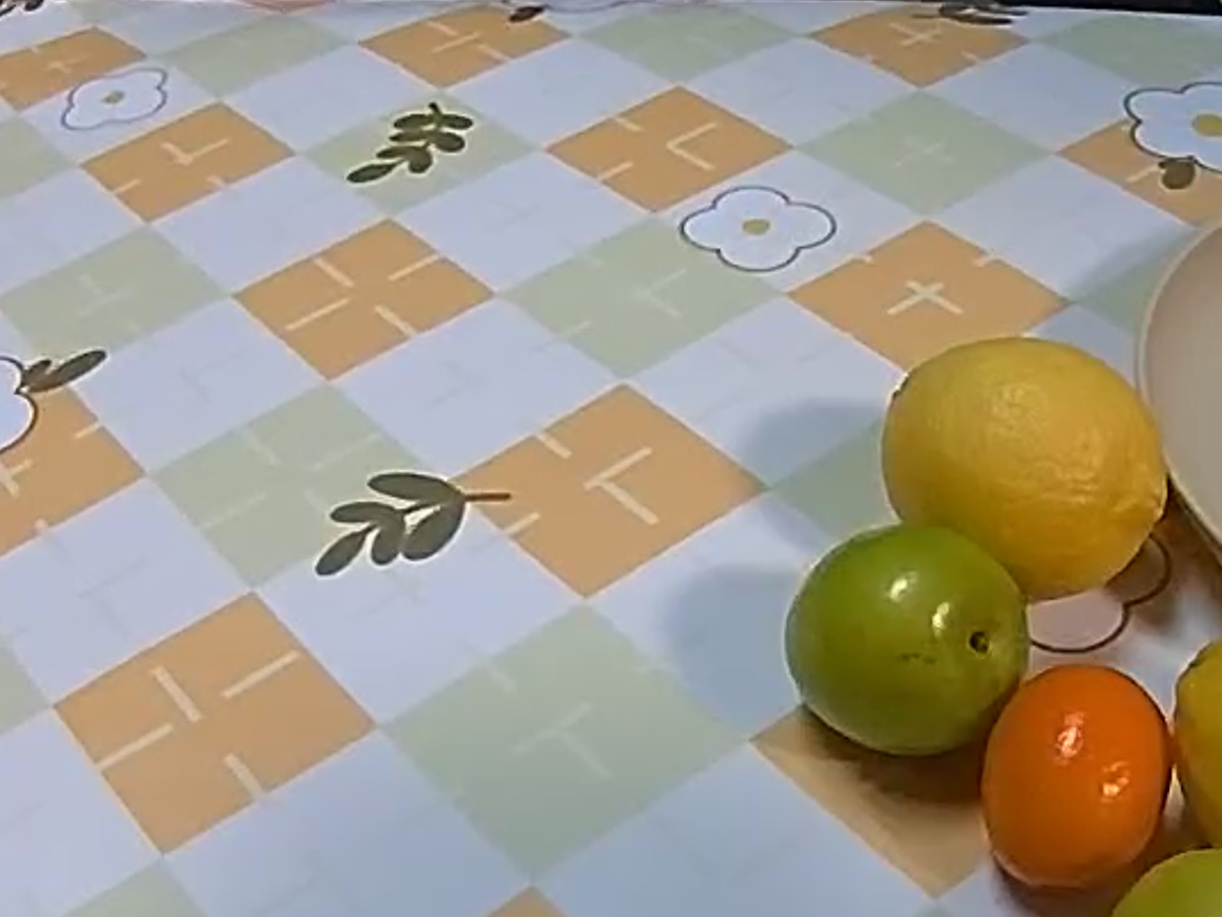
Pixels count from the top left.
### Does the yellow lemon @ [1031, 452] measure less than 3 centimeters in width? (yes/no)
no

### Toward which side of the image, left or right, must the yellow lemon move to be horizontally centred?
left

